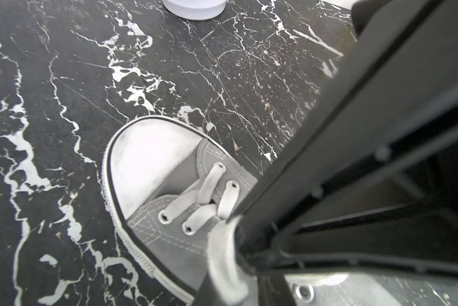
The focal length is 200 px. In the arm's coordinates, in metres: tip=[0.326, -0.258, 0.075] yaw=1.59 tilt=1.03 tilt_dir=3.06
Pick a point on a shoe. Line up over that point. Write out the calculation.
Shoe: at (176, 184)
Spot straight below the gripper: (231, 260)
Offset right in the image ≈ -0.040 m
Offset up in the image ≈ 0.039 m
Image right, in the arm's axes = (cos(yaw), sin(yaw)) = (cos(1.59), sin(1.59)) = (-0.019, 1.000)
Image up, in the arm's axes = (-sin(yaw), cos(yaw)) = (-1.000, -0.019)
Move = offset right × image right + offset up × image up = -0.040 × (-0.019, 1.000) + 0.039 × (-1.000, -0.019) = (-0.038, -0.041) m
Target = tip + move = (0.326, -0.258) + (-0.038, -0.041) = (0.288, -0.299) m
Length of the move = √((-0.038)² + (-0.041)²) = 0.056 m
Lined up already (within 0.02 m)? 0.056 ≥ 0.02, so no
